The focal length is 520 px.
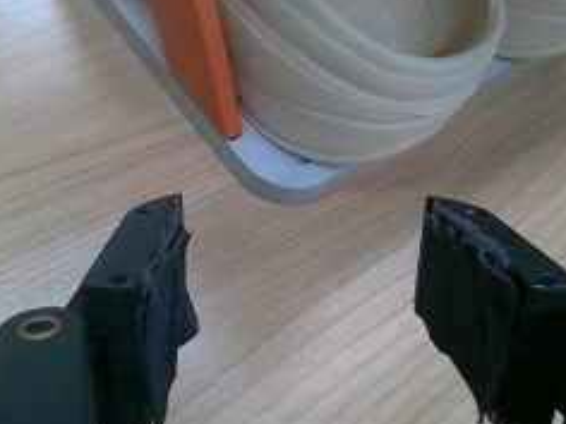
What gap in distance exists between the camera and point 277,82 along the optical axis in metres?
0.169

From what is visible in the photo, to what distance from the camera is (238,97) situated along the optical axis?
187 mm

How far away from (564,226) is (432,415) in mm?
105

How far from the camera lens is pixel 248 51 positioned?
17.0 centimetres

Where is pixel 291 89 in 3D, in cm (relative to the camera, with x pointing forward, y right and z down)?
(16.8, 0.2, -3.9)

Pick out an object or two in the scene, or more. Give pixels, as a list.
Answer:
- beige slippers [368, 34]

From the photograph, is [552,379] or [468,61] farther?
[468,61]

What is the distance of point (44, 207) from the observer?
169mm

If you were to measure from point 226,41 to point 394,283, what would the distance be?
10.3cm

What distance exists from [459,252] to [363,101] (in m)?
0.083

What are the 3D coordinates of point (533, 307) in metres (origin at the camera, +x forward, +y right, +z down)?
(0.072, 0.034, 0.013)

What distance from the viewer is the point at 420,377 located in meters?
0.175

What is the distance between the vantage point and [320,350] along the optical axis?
0.170 meters

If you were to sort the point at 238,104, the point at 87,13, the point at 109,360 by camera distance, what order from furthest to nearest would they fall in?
the point at 87,13
the point at 238,104
the point at 109,360

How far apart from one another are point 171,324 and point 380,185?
13.4 cm

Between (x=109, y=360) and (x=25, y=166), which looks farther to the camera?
(x=25, y=166)

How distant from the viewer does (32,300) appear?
0.155m

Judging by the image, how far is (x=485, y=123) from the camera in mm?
239
